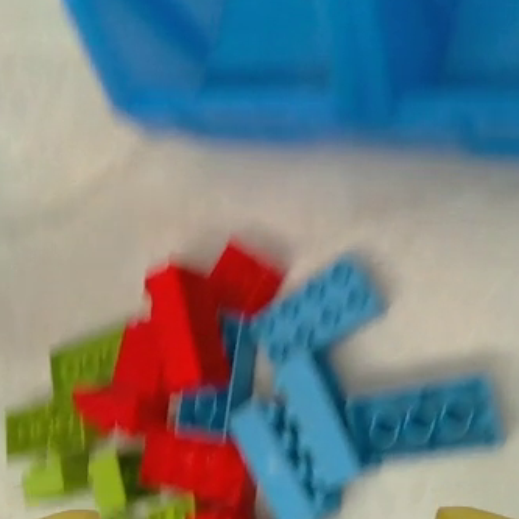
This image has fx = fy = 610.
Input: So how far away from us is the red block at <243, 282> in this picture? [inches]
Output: The depth is 12.9 in.
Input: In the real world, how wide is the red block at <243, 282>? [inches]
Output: Best guess: 1.4 in.
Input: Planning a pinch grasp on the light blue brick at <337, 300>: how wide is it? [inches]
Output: I'd say 1.3 in.
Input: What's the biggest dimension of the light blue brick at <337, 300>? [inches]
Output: Best guess, 2.5 in.
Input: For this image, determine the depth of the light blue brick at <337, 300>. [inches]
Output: 12.0 in or so.
